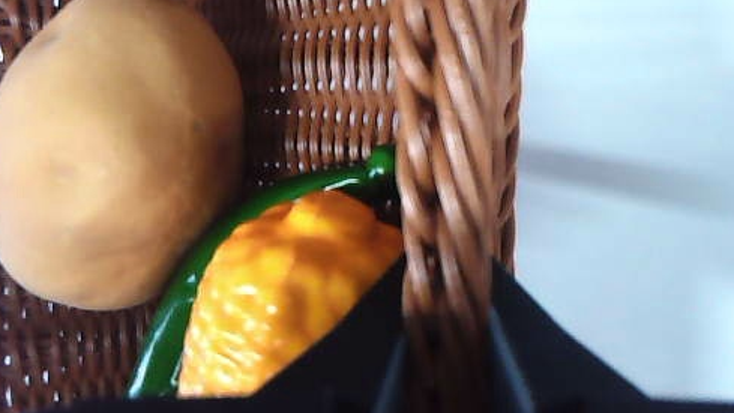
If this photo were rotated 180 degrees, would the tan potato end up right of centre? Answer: yes
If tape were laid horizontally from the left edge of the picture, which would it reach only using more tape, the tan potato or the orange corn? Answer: the orange corn
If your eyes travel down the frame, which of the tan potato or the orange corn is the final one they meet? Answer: the orange corn
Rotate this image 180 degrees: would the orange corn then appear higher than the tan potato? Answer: yes
